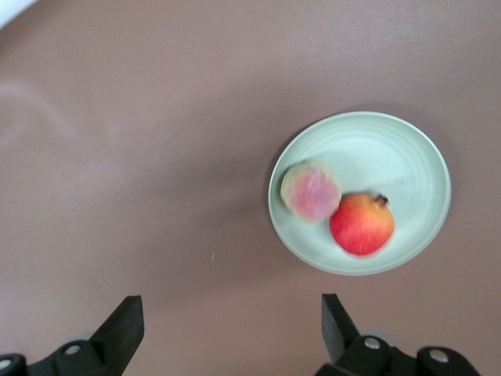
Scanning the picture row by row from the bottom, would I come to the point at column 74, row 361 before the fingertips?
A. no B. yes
B.
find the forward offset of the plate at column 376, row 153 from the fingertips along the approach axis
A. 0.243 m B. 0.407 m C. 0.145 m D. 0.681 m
A.
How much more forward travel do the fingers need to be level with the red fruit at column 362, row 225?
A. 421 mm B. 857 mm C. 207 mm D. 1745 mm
C.
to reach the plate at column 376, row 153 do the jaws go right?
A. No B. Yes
B.
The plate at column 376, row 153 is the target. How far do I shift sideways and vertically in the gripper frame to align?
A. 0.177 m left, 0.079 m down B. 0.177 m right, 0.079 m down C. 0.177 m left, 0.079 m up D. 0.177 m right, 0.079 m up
D.
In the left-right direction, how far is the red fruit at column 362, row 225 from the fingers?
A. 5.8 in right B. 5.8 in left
A.
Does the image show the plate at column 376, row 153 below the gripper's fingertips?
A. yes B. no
B.
